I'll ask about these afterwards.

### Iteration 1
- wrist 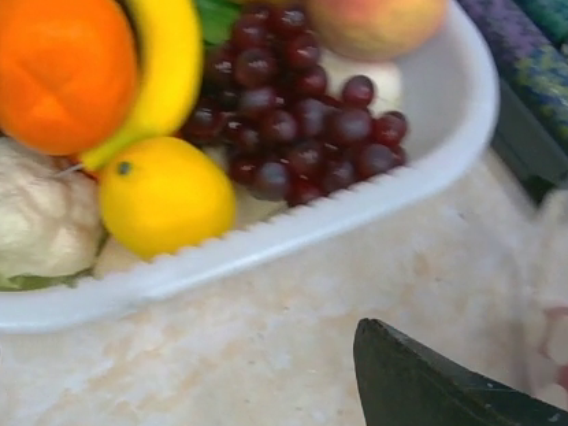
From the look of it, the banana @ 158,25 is 30.6 centimetres from the camera.

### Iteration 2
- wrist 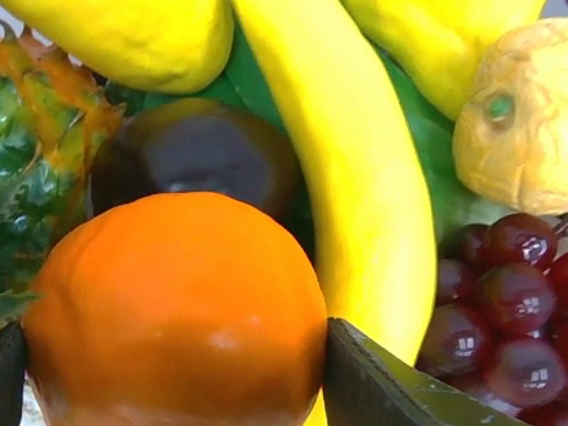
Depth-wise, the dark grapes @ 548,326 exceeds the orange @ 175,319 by 7.7 centimetres.
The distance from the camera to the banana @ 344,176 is 16.7 centimetres.
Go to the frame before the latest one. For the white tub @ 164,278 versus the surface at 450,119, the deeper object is the surface at 450,119.

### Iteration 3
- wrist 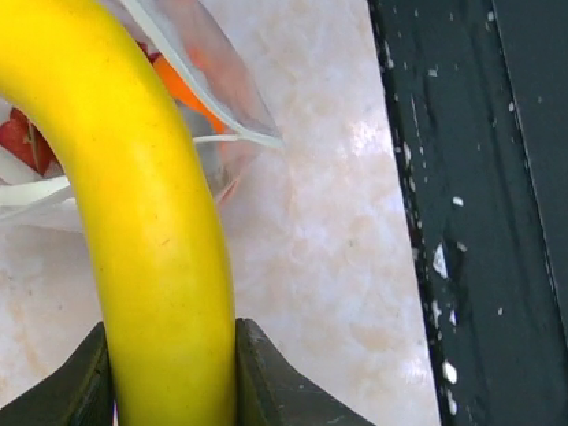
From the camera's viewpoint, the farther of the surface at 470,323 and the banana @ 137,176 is the surface at 470,323.

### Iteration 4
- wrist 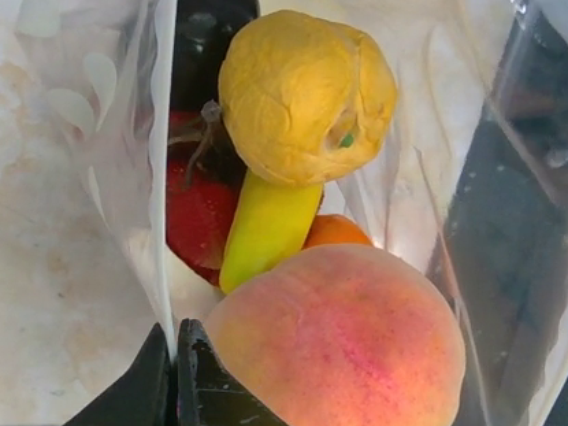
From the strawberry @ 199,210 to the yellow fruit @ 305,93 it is 6.6 centimetres.
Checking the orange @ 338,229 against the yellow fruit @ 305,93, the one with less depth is the yellow fruit.
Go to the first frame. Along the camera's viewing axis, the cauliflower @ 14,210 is 28.4 centimetres out.
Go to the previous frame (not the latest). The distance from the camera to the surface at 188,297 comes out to 12.1 centimetres.
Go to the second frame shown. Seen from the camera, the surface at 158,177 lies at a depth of 15.8 centimetres.
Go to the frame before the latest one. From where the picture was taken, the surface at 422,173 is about 36.3 centimetres away.
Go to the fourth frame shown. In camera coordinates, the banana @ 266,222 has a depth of 20.9 centimetres.
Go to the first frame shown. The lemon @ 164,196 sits 27.5 centimetres from the camera.
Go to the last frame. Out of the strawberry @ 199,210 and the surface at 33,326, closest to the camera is the strawberry @ 199,210.
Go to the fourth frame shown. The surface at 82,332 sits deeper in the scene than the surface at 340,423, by 17.0 centimetres.
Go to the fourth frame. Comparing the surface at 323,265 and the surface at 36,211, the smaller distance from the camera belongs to the surface at 323,265.
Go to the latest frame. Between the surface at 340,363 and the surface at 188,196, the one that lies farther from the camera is the surface at 188,196.
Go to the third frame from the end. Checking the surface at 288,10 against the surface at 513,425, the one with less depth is the surface at 513,425.
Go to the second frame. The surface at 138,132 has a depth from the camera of 16.5 centimetres.
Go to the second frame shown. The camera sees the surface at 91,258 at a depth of 11.4 centimetres.
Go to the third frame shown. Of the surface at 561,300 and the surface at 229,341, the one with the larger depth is the surface at 561,300.
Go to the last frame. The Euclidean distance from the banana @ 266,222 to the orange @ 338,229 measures 3.1 centimetres.
